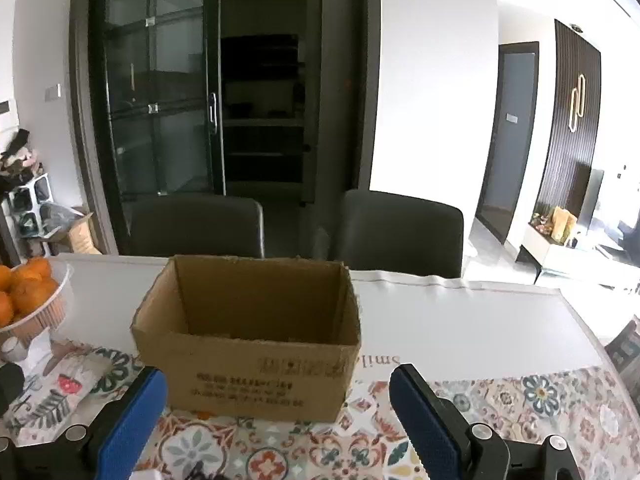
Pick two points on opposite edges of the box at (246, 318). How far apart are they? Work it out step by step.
True size ≈ 20.0 cm
Opposite edges: (243, 415), (248, 258)
Apparent size = sqrt((248 - 243)^2 + (415 - 258)^2) = 157 px
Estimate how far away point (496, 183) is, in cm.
277.4
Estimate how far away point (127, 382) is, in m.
0.408
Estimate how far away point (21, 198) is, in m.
1.327
